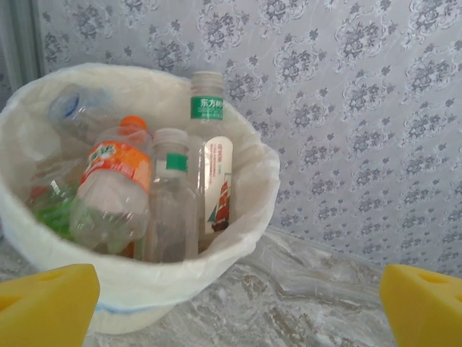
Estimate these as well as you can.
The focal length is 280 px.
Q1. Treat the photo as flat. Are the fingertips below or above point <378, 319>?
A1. above

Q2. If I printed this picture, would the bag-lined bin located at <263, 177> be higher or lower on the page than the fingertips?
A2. higher

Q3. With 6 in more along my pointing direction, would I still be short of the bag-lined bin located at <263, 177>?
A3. yes

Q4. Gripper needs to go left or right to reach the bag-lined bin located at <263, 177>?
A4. right

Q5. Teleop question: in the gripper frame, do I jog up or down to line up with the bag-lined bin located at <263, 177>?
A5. down

